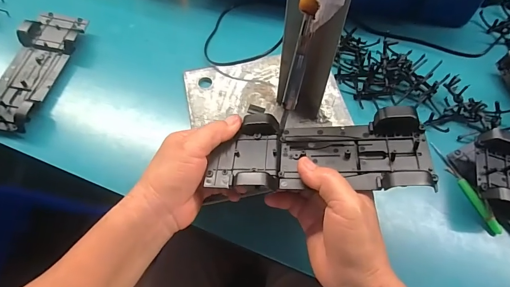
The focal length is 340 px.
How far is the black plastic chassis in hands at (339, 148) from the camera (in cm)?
30.3
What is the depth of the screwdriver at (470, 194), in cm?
37.6
